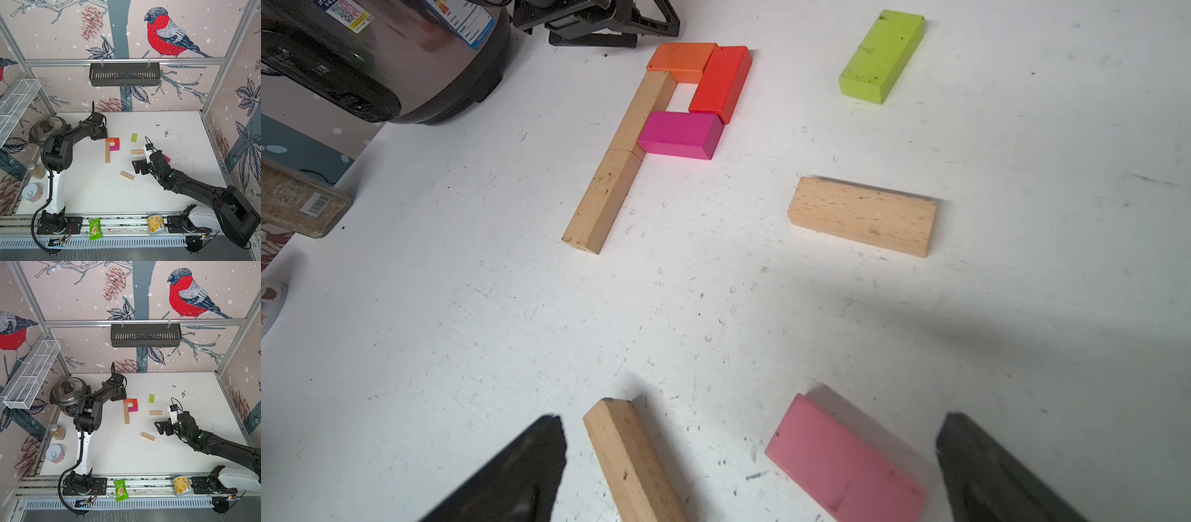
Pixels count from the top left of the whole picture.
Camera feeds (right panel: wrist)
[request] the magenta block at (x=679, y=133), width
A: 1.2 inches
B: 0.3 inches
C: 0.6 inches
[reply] A: 1.2 inches
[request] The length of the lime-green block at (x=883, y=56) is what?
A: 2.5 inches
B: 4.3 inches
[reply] A: 2.5 inches
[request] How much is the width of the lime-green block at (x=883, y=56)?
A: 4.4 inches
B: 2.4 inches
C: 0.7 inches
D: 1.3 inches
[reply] D: 1.3 inches
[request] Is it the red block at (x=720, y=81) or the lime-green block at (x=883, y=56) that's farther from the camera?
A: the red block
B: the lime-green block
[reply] A: the red block
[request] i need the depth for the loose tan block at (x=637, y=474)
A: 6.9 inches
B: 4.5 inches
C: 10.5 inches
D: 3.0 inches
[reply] A: 6.9 inches
